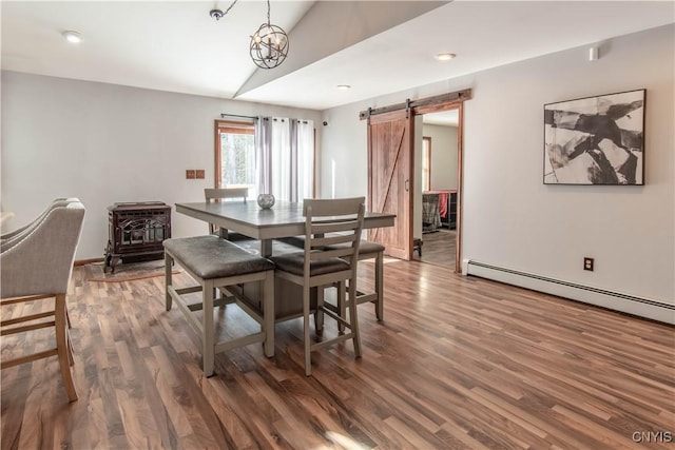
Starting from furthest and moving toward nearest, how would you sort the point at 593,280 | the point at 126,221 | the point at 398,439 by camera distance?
the point at 126,221, the point at 593,280, the point at 398,439

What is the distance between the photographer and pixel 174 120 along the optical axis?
5.29m

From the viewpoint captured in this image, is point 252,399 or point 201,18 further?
point 201,18

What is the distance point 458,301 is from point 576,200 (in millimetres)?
1369

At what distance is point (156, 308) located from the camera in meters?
3.26

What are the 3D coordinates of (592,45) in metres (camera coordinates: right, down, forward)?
(2.10, -1.48, 3.23)

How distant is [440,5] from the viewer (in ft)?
8.32

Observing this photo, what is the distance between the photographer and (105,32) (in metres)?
3.69

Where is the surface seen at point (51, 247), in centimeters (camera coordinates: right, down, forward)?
(-131, 10, 179)

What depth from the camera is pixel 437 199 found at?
26.3 feet

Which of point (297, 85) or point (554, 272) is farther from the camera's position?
point (297, 85)

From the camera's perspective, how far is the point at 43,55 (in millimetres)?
3967

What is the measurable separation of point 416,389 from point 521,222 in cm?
249

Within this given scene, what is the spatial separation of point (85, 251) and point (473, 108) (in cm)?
490

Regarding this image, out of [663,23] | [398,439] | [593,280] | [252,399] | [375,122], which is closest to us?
[398,439]

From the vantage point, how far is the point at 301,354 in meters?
2.43

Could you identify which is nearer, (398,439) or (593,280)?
(398,439)

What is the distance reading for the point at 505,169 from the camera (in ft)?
13.1

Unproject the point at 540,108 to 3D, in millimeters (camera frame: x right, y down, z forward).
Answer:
(1889, -1090, 3645)

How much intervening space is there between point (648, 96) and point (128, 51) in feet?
15.5

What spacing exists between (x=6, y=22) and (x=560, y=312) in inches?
209

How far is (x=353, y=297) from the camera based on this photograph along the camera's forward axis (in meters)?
2.40

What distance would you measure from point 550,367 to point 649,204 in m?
1.70
